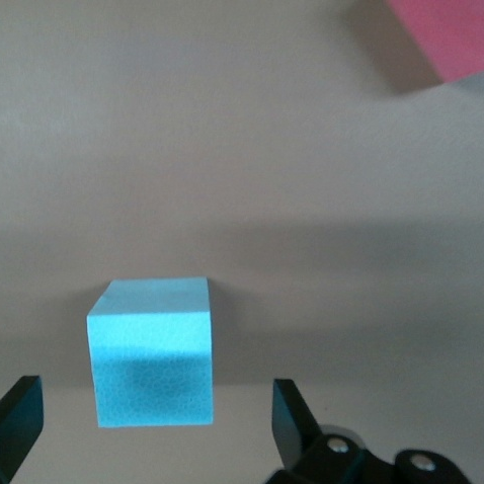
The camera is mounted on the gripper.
How far ahead along the tool axis is the blue block at (x=149, y=326) from the TCP? Use a full sentence.
Answer: The forward offset of the blue block at (x=149, y=326) from the gripper's fingertips along the tool axis is 21 mm.
Please give the horizontal and the vertical move that line up the jaws with the blue block at (x=149, y=326). Use a full sentence.
Answer: The gripper is lined up with the blue block at (x=149, y=326) once it moves 6 mm left and 19 mm up.
